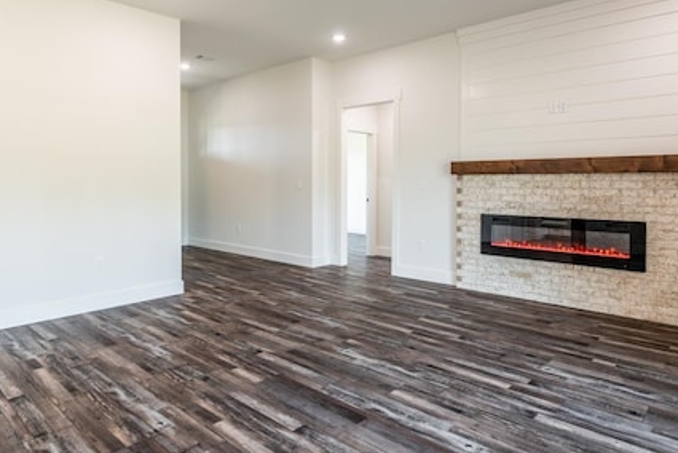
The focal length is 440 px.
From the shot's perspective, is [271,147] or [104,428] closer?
[104,428]

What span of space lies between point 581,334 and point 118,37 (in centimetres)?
520

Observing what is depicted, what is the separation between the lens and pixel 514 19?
4.76 m

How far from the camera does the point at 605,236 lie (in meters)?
4.52

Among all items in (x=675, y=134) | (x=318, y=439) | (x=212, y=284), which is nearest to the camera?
(x=318, y=439)

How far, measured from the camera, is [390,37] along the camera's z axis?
215 inches

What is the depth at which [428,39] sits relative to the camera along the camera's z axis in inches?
217

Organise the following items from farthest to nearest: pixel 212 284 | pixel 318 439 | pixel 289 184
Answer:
1. pixel 289 184
2. pixel 212 284
3. pixel 318 439

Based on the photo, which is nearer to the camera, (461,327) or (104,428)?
(104,428)

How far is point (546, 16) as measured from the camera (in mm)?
4597

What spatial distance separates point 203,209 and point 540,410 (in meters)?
6.76

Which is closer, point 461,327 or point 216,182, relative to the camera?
point 461,327

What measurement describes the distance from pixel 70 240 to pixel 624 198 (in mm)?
5350

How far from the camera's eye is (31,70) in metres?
3.77

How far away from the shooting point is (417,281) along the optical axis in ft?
18.9

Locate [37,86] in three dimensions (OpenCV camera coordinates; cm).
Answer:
(-280, -129, 383)

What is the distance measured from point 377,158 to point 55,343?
5.53 m

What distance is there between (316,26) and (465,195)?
105 inches

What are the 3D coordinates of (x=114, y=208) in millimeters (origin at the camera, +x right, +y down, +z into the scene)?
(-2347, -200, 4464)

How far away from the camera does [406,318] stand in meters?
4.28

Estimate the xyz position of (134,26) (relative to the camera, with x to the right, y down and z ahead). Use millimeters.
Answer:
(-2180, -2137, 4398)

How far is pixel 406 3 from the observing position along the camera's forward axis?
4369mm

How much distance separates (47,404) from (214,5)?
3.76m
